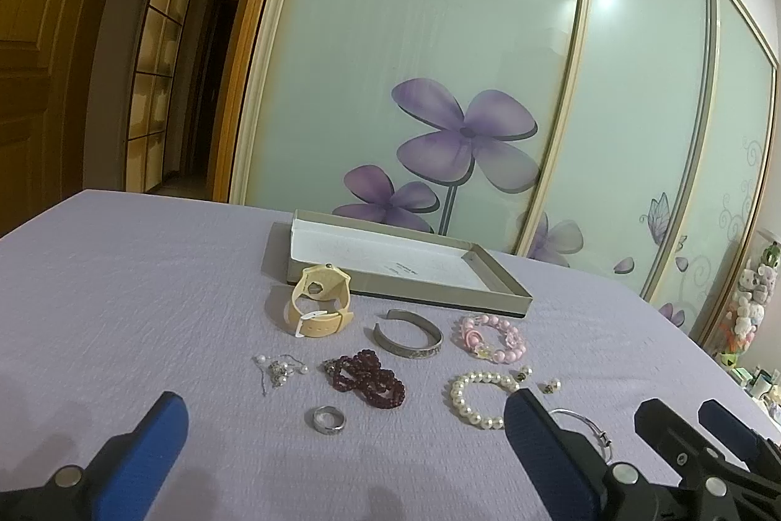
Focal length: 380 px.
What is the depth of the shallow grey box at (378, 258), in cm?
51.2
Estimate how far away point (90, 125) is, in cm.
163.2
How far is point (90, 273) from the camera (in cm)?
31.9
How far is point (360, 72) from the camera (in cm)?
80.4
